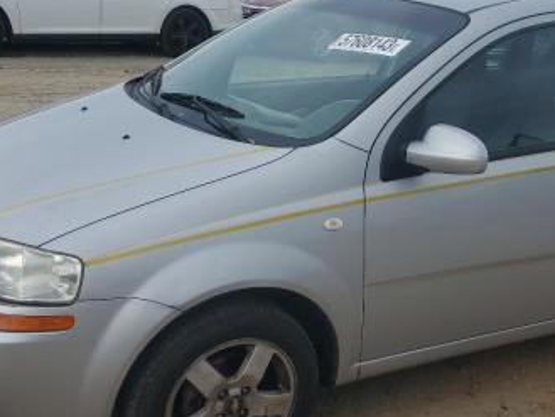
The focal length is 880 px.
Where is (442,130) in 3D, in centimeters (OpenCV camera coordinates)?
(58, -27, 305)

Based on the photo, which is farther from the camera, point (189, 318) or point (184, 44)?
point (184, 44)

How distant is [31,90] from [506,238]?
7.45 m

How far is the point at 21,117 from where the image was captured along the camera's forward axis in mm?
3902

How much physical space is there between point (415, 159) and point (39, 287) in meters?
1.30

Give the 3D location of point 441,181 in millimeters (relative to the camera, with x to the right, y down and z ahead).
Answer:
(602, -100, 3193)

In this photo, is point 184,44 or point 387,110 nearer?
point 387,110

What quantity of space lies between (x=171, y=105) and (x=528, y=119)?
1464 millimetres

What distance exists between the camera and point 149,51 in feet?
44.9

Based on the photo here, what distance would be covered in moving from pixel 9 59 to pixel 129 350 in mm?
9712

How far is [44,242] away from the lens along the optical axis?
2.73m

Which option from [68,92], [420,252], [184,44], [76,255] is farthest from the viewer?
[184,44]

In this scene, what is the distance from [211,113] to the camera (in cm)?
349

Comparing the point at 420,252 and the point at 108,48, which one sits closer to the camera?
the point at 420,252

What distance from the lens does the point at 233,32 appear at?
4290 mm

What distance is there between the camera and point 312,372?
3127mm

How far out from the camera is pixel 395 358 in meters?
3.36

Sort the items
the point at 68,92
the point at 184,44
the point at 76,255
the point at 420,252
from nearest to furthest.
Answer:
the point at 76,255 → the point at 420,252 → the point at 68,92 → the point at 184,44

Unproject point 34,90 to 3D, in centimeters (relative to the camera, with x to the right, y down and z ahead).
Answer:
(-260, -127, 981)

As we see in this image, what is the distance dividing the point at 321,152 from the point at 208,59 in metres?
1.21

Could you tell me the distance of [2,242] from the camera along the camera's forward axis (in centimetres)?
278

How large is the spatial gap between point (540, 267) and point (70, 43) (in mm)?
9858

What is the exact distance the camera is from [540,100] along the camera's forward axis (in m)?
3.54
